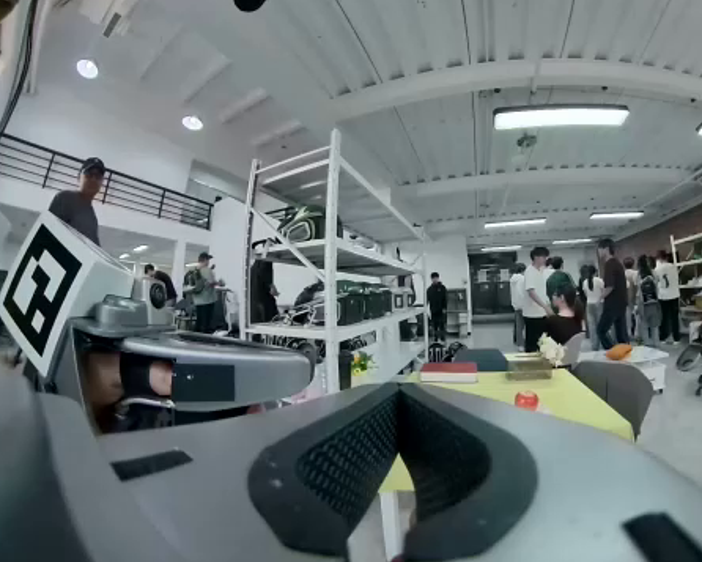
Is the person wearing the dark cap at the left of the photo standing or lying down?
The person wearing the dark cap is upright.
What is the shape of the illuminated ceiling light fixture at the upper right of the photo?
A long rectangle.
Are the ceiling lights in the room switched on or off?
The ceiling lights are switched on.
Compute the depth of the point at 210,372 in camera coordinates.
0.4 ft.
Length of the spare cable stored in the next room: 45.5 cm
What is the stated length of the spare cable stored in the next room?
45.5 cm
